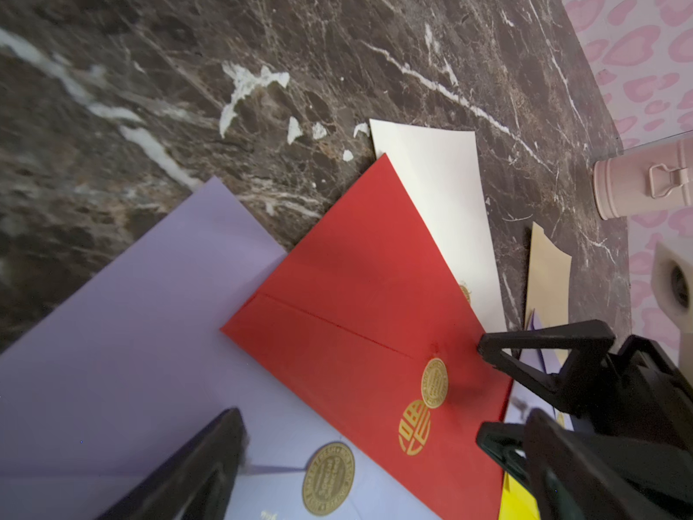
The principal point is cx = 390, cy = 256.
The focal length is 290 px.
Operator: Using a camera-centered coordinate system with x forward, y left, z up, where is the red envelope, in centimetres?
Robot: [14.2, 1.2, -2.3]
